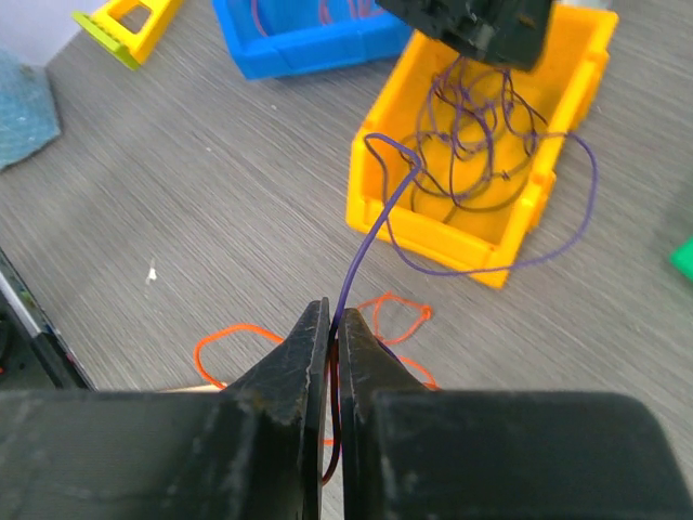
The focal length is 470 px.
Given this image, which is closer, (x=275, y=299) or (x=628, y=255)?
(x=628, y=255)

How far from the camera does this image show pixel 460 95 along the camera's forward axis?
378 millimetres

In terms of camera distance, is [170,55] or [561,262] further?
[170,55]

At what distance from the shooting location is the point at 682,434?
0.921ft

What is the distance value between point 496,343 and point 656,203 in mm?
148

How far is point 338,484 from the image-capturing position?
1.057 ft

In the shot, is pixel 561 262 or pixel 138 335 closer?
pixel 561 262

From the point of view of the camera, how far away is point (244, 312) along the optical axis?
0.380m

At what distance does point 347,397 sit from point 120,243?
41.7 cm

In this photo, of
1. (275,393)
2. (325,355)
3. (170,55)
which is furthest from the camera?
(170,55)

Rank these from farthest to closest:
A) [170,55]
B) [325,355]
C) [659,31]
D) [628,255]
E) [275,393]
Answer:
[170,55]
[659,31]
[628,255]
[325,355]
[275,393]

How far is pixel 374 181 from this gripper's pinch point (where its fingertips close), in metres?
0.202

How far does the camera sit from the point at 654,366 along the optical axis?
29.5 centimetres

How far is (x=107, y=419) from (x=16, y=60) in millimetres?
600

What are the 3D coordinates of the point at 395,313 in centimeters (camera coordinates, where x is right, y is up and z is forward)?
(3.6, -4.0, 34.8)

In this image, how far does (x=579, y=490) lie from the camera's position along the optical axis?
0.030 metres

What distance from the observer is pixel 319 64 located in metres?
0.401

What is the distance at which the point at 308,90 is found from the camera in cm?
43.1

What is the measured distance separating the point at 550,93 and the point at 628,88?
0.185 feet

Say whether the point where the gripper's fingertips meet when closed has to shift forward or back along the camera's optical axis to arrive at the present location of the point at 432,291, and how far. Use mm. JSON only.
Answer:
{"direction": "forward", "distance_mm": 196}

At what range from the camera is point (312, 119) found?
16.54 inches

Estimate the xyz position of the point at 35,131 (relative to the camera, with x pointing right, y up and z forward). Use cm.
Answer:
(-32.3, 13.3, 47.8)

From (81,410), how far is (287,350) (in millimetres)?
69

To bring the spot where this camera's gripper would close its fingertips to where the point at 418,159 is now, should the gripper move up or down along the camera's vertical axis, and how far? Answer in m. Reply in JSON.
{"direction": "up", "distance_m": 0.095}

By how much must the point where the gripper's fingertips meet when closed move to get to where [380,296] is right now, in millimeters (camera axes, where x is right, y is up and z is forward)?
(30, -10, 206)

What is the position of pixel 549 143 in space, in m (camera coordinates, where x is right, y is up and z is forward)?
(0.119, 0.068, 0.275)

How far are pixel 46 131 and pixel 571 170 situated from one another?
0.505m
